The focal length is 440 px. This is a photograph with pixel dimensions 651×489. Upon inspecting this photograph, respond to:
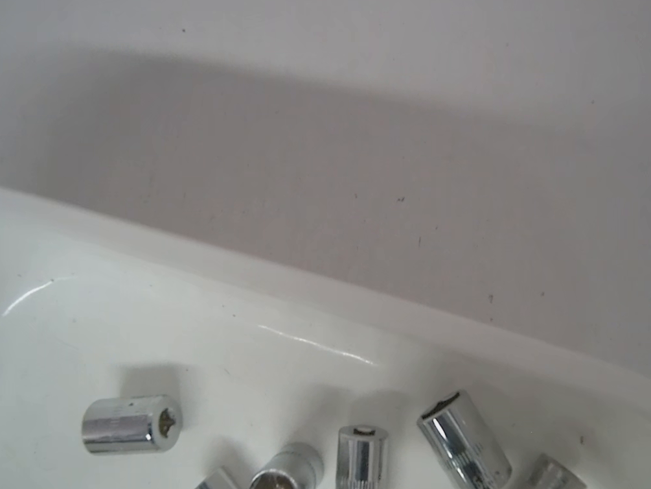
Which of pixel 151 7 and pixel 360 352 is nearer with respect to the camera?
pixel 360 352

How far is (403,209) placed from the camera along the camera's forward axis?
0.149 metres

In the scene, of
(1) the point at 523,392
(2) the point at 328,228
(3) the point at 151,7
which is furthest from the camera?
(3) the point at 151,7

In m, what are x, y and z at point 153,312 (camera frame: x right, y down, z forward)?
(-0.061, 0.023, 0.151)

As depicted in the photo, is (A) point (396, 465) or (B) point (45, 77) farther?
(B) point (45, 77)

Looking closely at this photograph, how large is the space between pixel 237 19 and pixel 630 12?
0.129m

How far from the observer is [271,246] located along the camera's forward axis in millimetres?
152

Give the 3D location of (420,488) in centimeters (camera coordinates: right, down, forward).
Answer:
(3.0, 7.2, 13.0)

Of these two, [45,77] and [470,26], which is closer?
[470,26]

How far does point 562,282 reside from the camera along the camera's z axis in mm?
138

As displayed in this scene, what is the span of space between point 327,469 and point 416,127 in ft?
0.362

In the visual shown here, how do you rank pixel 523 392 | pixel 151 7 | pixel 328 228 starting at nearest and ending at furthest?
1. pixel 523 392
2. pixel 328 228
3. pixel 151 7

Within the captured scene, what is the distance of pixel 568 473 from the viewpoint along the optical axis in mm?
119

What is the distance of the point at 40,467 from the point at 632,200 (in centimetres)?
21.9

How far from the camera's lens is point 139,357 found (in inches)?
5.90

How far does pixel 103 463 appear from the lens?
5.75 inches

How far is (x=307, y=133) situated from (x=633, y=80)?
4.10 inches

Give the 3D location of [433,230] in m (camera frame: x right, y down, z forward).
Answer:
(0.036, -0.003, 0.146)

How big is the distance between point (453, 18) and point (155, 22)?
107mm

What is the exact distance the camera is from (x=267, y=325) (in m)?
0.144

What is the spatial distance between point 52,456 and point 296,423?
0.092 meters

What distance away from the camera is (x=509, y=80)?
15.1 cm

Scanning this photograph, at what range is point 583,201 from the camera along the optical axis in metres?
0.141
